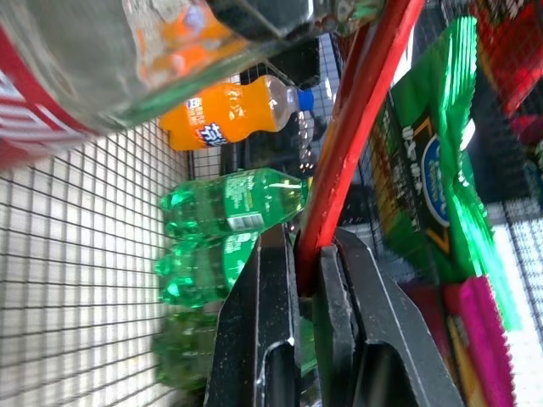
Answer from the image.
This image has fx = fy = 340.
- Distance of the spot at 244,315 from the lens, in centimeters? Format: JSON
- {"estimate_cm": 6.3}
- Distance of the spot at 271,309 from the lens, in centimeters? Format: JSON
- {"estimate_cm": 6.3}
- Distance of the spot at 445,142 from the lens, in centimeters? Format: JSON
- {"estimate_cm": 15.7}
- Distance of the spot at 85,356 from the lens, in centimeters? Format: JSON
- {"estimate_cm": 20.2}
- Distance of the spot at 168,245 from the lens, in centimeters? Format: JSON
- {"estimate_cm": 33.1}
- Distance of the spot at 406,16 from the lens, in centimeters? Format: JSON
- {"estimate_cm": 6.0}
